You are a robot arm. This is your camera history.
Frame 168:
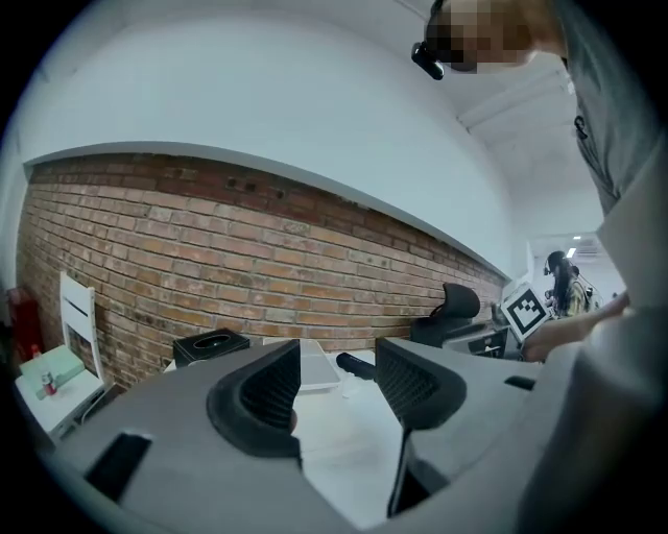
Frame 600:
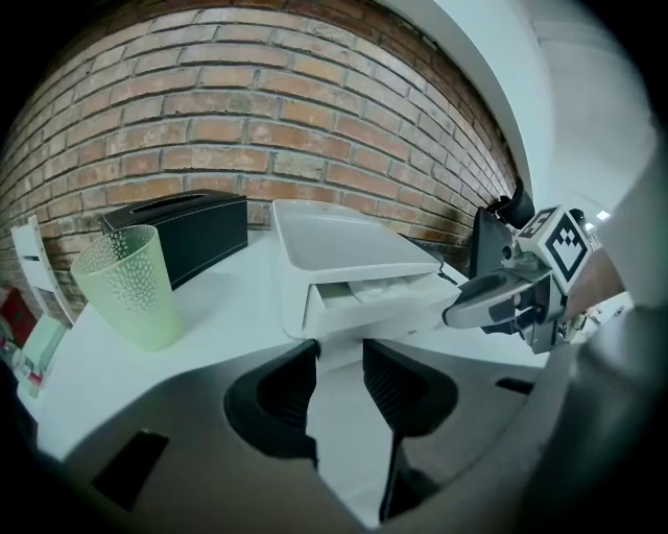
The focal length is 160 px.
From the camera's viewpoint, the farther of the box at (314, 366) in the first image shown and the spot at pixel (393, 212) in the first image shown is the spot at pixel (393, 212) in the first image shown.
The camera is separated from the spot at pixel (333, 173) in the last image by 34.3 cm.
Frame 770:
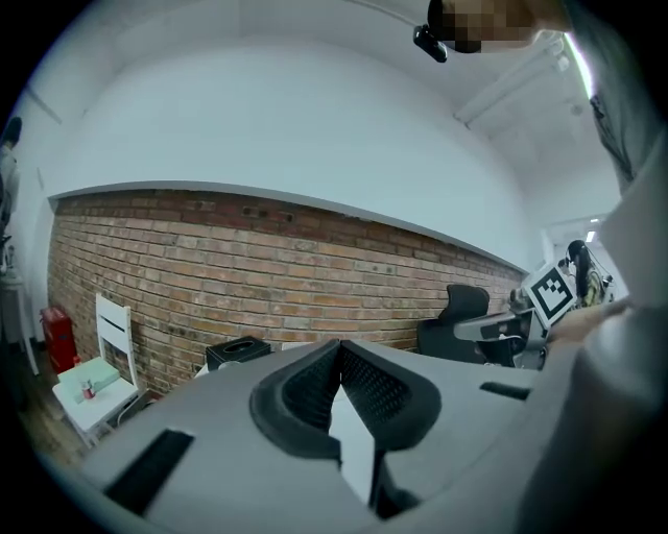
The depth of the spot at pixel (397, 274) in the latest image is 80.6 cm.
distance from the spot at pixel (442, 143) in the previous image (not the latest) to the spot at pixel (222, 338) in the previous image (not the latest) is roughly 72.3 cm
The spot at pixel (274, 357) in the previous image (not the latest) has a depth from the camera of 6.7 cm.
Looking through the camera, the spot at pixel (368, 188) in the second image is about 39.7 cm away.
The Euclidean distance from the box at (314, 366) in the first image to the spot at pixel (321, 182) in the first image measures 59.9 cm.
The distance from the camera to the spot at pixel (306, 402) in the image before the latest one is 7.7 cm.
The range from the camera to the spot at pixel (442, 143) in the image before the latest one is 39.1 cm.
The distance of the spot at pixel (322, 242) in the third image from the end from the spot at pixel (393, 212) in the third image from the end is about 34.0 cm.
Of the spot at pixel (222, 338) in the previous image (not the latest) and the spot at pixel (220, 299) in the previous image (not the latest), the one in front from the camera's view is the spot at pixel (222, 338) in the previous image (not the latest).
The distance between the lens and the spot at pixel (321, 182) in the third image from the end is 51.6 cm.
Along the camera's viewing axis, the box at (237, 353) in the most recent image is 42.2 cm out.
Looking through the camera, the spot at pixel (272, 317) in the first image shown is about 55.2 cm away.
